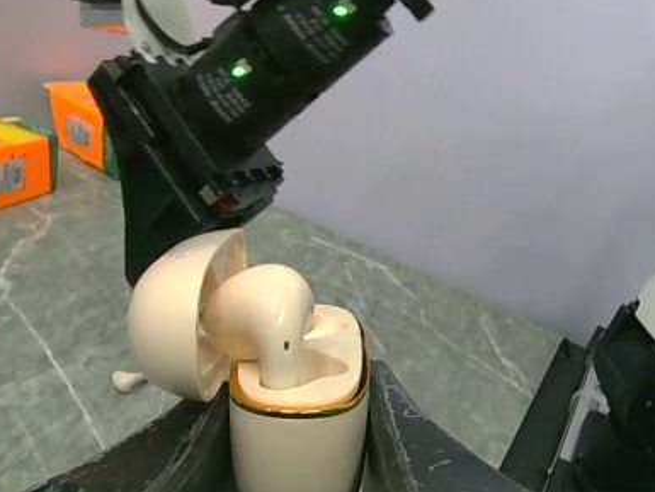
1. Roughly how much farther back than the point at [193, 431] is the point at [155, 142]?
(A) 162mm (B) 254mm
B
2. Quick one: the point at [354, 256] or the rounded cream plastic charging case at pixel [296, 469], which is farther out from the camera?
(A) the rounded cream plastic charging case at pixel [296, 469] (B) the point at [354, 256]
B
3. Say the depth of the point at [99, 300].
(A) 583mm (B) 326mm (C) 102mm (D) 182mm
A
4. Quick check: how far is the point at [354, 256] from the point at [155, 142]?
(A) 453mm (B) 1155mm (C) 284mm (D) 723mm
A
